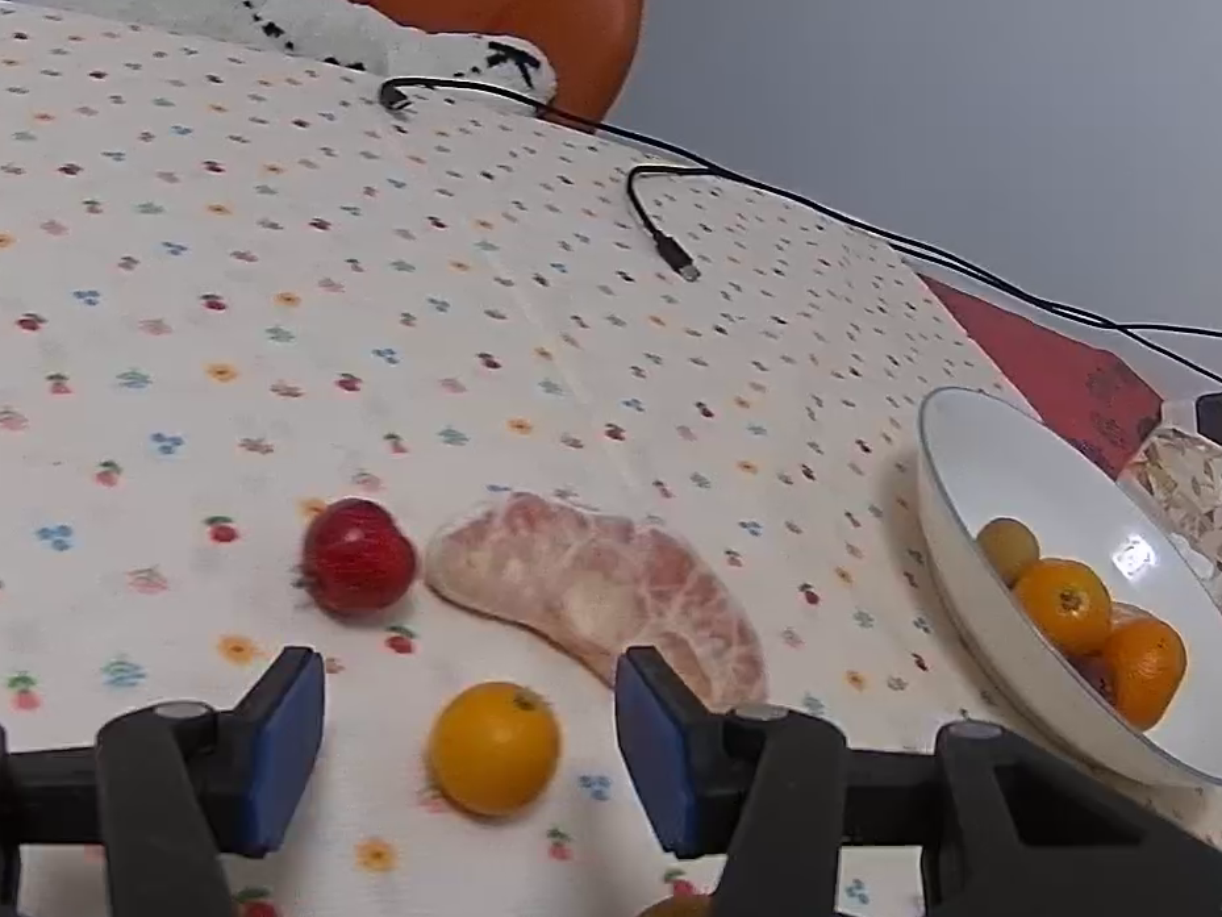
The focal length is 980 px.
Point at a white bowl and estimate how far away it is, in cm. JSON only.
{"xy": [992, 457], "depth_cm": 37.8}
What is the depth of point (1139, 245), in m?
0.880
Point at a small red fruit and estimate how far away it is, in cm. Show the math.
Pixel: (355, 558)
Edges: (320, 513), (388, 607)
Apparent size = √((388 − 320)² + (607 − 513)²) = 116 px
True size ≈ 2.4 cm
Depth = focal length × true size ÷ apparent size = 980 × 2.4 ÷ 116 = 20.3 cm
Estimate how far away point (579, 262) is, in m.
0.397
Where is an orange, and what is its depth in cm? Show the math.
Pixel: (495, 737)
Edges: (464, 808), (524, 688)
Apparent size = √((524 − 464)² + (808 − 688)²) = 134 px
True size ≈ 2.5 cm
Depth = focal length × true size ÷ apparent size = 980 × 2.5 ÷ 134 = 18.3 cm
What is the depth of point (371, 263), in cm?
32.4
